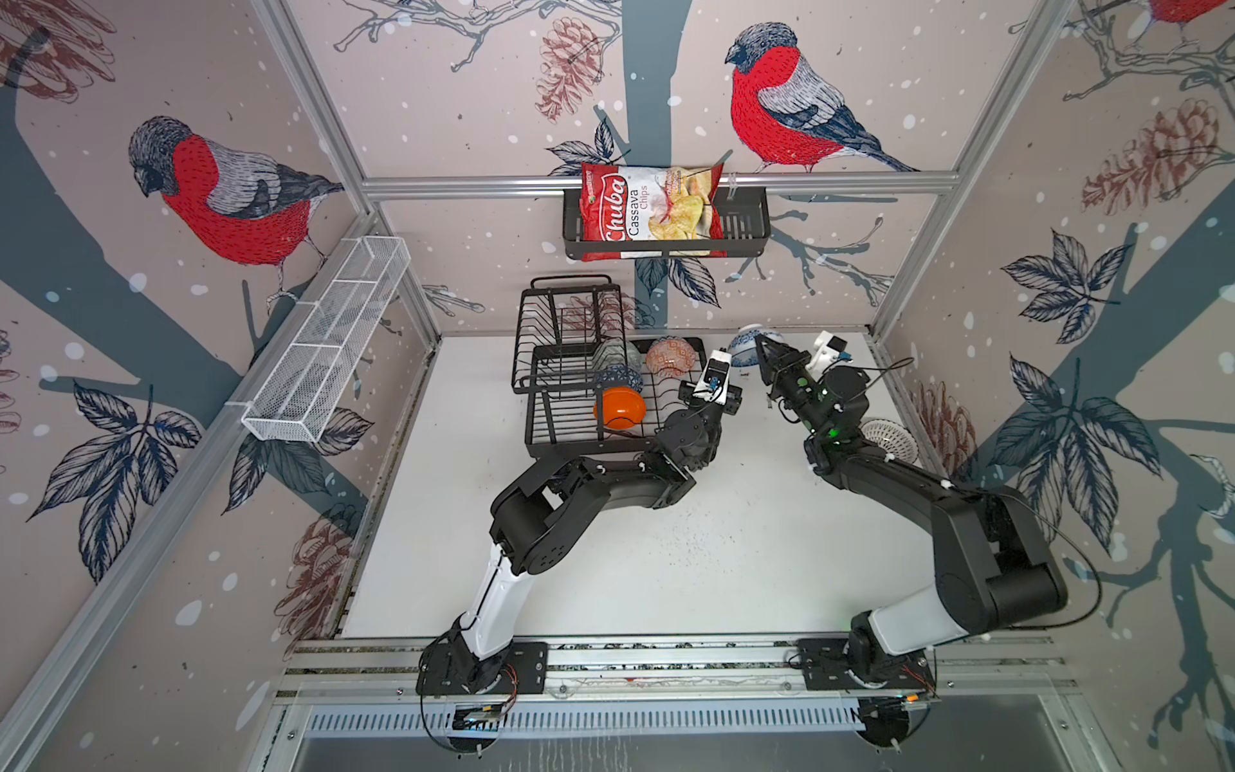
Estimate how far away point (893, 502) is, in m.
0.58
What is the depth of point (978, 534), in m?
0.46
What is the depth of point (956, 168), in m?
0.95
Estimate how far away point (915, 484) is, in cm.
54.2
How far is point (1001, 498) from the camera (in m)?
0.47
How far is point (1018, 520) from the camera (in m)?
0.47
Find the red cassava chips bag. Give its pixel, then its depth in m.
(619, 202), 0.905 m
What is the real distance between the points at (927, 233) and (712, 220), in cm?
53.0
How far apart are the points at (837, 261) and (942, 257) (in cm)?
21.5
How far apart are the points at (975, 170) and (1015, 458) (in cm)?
56.2
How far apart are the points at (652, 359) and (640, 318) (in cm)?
18.1
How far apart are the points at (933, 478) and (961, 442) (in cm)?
54.8
